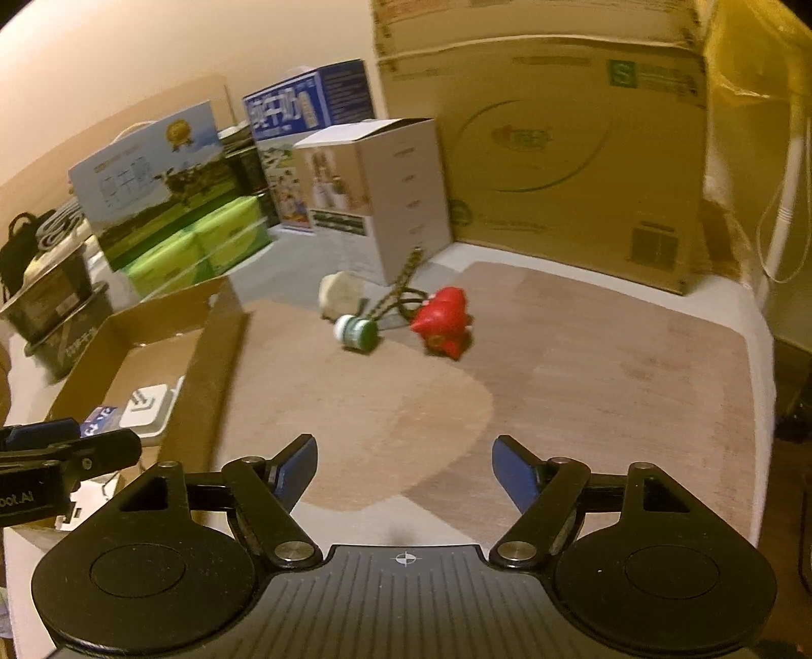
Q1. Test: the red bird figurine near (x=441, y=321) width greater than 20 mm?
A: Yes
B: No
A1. A

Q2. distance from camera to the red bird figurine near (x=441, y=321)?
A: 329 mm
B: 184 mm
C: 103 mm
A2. A

